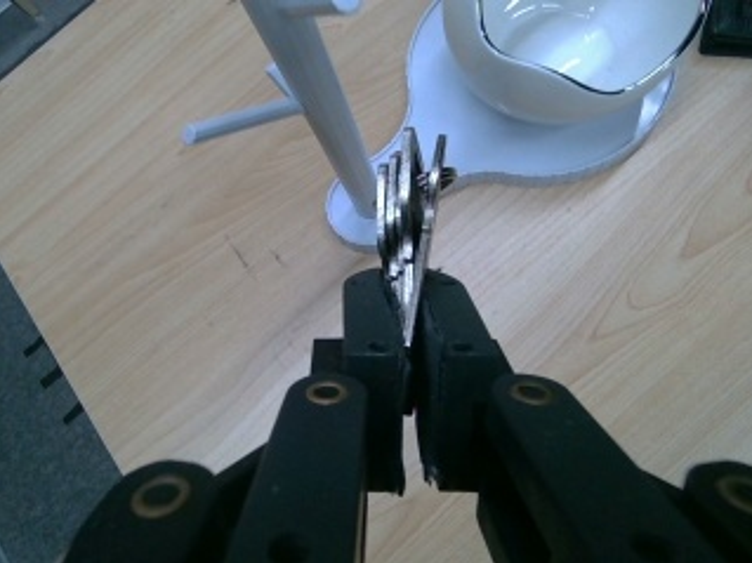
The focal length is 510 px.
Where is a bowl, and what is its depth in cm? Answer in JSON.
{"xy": [602, 64], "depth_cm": 31.7}
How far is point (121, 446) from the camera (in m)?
0.34
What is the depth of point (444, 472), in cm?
8.3
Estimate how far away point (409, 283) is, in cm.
9.6
